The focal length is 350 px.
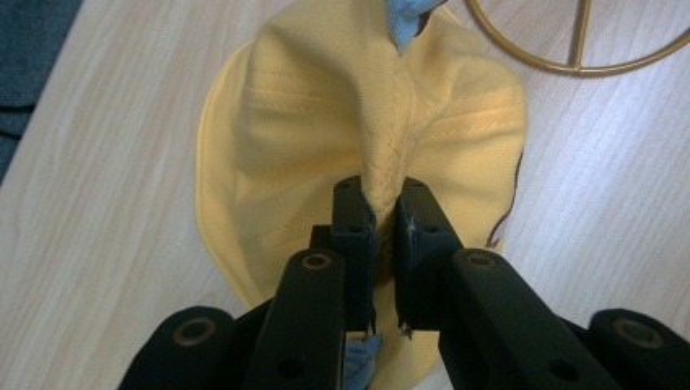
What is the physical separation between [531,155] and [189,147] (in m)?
0.233

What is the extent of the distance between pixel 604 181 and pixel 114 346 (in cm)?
36.1

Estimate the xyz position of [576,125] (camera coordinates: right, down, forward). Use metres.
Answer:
(0.143, -0.043, 0.217)

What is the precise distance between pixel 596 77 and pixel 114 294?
365 millimetres

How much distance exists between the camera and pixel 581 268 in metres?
0.217

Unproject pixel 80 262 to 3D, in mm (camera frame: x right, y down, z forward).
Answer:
(-205, 52, 271)

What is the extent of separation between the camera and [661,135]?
0.690 feet

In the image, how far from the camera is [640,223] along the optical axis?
0.696ft

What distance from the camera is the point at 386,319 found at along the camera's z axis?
0.321ft

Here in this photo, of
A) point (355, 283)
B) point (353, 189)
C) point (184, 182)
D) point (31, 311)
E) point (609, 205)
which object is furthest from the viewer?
point (31, 311)

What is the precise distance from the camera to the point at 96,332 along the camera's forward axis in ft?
0.884

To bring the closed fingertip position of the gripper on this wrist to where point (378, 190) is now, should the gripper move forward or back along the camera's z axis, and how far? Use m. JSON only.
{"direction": "back", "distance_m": 0.020}

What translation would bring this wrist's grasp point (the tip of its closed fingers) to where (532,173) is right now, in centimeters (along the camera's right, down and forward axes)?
(10.8, -2.1, 10.7)

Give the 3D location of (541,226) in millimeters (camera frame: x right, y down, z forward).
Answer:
(123, 20, 220)

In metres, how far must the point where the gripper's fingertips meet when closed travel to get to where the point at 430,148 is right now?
0.040

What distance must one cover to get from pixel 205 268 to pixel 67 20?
111.7cm

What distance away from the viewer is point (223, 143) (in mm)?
243

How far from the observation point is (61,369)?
0.275 m

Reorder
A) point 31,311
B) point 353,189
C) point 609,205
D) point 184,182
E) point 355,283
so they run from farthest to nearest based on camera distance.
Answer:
point 31,311 → point 184,182 → point 609,205 → point 353,189 → point 355,283

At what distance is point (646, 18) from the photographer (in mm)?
211

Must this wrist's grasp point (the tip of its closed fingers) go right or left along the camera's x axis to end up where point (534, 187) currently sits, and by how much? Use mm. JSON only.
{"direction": "right", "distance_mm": 109}

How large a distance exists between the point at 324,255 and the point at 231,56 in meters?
0.220

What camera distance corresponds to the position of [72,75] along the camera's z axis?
0.894 ft

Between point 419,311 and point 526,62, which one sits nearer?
point 419,311

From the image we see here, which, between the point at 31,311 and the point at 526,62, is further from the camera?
the point at 31,311

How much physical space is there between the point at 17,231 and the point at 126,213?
0.099 meters
